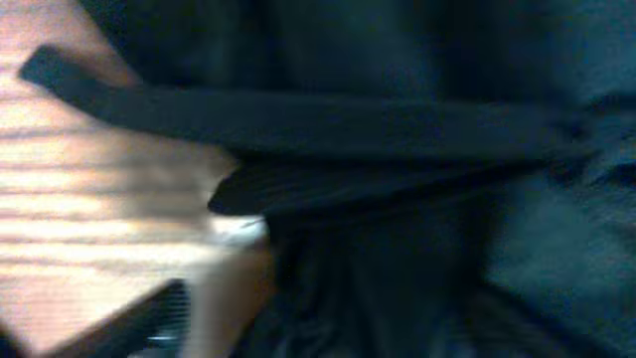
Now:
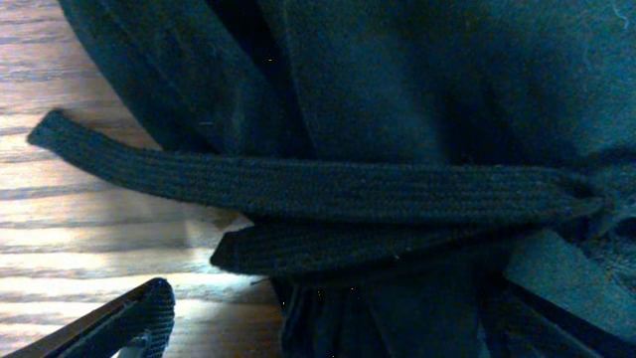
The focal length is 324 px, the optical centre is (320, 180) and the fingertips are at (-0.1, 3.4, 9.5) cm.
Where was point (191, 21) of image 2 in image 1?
out of view
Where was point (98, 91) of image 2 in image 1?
[87, 25]
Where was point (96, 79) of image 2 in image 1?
[80, 10]
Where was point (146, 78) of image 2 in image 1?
[130, 8]
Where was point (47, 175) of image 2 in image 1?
[39, 115]
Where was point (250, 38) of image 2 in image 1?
out of view
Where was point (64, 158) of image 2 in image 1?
[54, 95]
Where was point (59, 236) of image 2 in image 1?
[55, 178]
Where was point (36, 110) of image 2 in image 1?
[24, 45]
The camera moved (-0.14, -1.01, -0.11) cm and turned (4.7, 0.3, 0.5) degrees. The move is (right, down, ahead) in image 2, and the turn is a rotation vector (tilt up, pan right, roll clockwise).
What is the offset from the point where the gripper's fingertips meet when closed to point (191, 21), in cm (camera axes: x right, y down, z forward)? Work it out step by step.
In image 1: out of view, so can't triangulate
Estimated depth ≈ 9.1 cm
Right of the camera = (x - centre x) × depth / focal length = (191 - 320) × 9.1 / 324 = -3.6 cm
Down from the camera = (y - centre y) × depth / focal length = (21 - 180) × 9.1 / 324 = -4.5 cm
From the fingertips = (right, down, depth) - fingertips = (-3.6, -4.5, 9.1) - (-0.1, 3.4, 9.5) = (-3.5, -7.9, -0.4) cm
Would the fingertips close on that exact spot? no
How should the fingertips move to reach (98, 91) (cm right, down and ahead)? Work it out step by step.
In image 1: (87, 25)
Lens distortion: small
With the camera's turn undone = (87, 25) rotated by (-4.7, -0.3, -0.5) degrees = (91, 58)
Shift in y = 58 - 91 = -33 px
Pixels from centre = 58 - 180 = -122 px
Depth = (focal length × move down - pixels from centre × move ahead) / shift = (324 × (-1.01) - (-122) × (-0.11)) / (-33) = (-327.24 - 13.42) / (-33) = -340.66 / (-33) = 10.3 cm
Right of the camera = (x - centre x) × depth / focal length = (98 - 320) × 10.3 / 324 = -7.1 cm
Down from the camera = (y - centre y) × depth / focal length = (91 - 180) × 10.3 / 324 = -2.8 cm
From the fingertips = (right, down, depth) - fingertips = (-7.1, -2.8, 10.3) - (-0.1, 3.4, 9.5) = (-7.0, -6.2, 0.8) cm
Would the fingertips close on that exact spot? no
